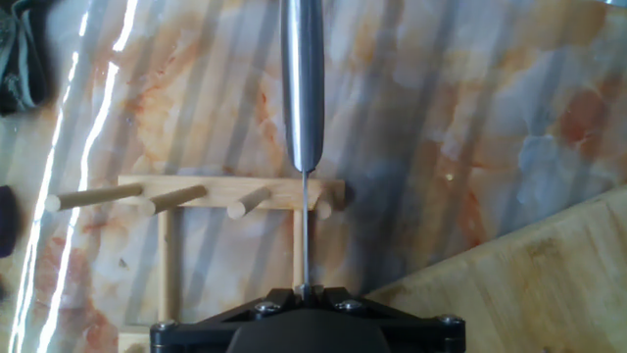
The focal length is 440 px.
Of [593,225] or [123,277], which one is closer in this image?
[593,225]

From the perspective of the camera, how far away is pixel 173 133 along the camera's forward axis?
31.7 cm

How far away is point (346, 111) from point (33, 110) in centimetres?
22.4

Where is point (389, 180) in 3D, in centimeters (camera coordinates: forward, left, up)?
(31.5, -5.2, -0.6)

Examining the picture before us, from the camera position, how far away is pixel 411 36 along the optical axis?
12.18 inches

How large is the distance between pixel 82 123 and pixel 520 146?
1.018ft

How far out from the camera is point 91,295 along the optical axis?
32.4cm

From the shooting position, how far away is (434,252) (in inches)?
12.43

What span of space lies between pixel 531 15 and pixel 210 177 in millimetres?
249

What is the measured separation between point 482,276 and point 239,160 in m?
0.18

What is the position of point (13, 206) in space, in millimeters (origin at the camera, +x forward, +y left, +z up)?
(321, 219, -24)

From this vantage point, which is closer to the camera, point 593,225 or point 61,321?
point 593,225

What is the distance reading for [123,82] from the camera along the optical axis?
31.6 cm

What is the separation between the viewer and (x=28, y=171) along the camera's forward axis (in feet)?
1.05

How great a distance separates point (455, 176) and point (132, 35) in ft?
0.81

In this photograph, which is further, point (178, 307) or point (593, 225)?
point (178, 307)

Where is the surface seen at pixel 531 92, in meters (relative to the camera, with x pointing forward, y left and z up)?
(0.309, -0.149, 0.055)

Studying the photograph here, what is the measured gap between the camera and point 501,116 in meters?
0.31

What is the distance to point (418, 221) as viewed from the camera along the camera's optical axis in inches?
12.41

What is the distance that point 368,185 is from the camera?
0.32 metres

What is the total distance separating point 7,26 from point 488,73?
0.32 metres
